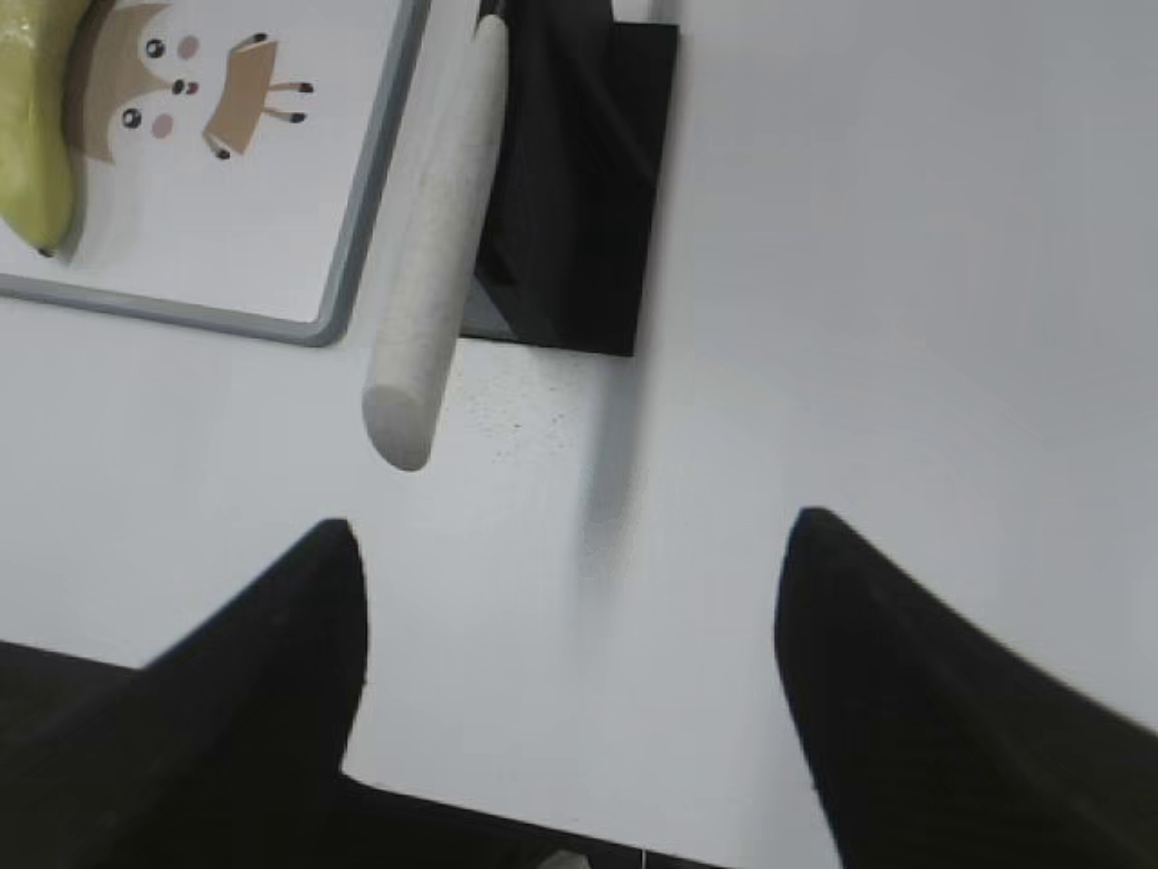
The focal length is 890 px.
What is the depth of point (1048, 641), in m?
0.333
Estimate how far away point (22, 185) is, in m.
0.397
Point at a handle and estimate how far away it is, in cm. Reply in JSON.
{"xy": [420, 326], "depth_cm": 23.2}
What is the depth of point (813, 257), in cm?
37.8
